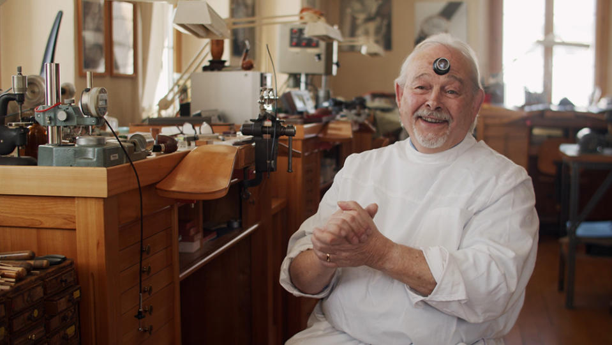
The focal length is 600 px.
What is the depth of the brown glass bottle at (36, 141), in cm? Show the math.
Edge pixels: (38, 123), (32, 157)
Actual size: about 9.0 cm
Size in the image = sqrt((38 - 32)^2 + (157 - 123)^2) = 35 px
Depth = focal length * actual size / size in the image = 600 * 9.0 / 35 = 154.3 cm
